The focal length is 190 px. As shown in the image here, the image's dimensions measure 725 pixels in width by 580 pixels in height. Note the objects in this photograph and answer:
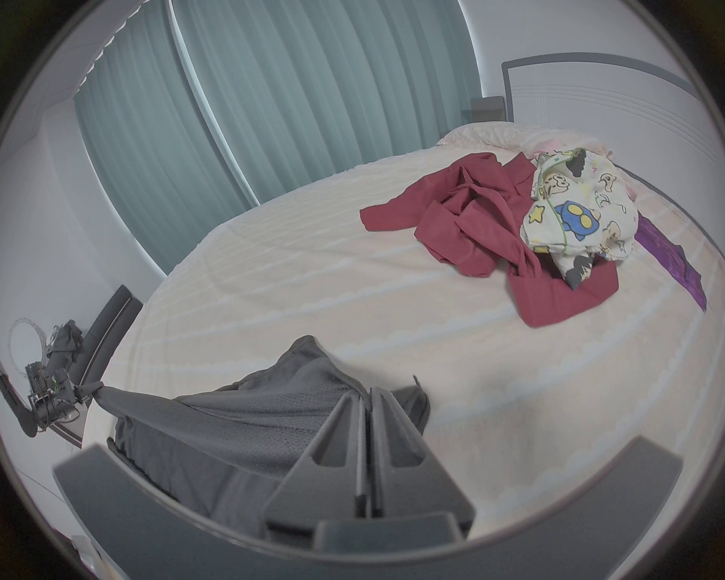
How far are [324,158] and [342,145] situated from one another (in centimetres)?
14.7

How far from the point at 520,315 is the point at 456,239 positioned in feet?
0.369

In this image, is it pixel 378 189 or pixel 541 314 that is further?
pixel 378 189

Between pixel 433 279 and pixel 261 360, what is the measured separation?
23.4 centimetres

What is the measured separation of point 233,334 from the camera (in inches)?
10.68

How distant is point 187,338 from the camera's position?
1.002 feet

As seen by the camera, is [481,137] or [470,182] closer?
[470,182]

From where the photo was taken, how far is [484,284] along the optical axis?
0.664ft

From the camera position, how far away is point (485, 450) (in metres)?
0.101

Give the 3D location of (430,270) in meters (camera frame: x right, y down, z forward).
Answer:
(0.088, -0.026, 0.243)

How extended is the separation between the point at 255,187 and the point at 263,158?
0.733 ft

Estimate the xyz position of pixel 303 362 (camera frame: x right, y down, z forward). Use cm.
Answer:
(-5.8, 7.0, 18.1)

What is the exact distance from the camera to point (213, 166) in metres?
1.074

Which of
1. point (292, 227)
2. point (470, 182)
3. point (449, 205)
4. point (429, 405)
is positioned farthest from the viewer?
point (292, 227)

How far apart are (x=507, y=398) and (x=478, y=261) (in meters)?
0.145

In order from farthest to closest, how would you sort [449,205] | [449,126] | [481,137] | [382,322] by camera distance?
[449,126]
[481,137]
[449,205]
[382,322]

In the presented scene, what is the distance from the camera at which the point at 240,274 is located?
1.356 ft

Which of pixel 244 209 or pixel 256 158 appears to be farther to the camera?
pixel 244 209

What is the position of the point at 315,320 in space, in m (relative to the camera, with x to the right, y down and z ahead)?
(-0.059, 0.038, 0.241)

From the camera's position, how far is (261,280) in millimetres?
358

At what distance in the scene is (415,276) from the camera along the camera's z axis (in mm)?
242

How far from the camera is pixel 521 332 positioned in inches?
5.91

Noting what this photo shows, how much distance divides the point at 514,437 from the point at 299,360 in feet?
0.652
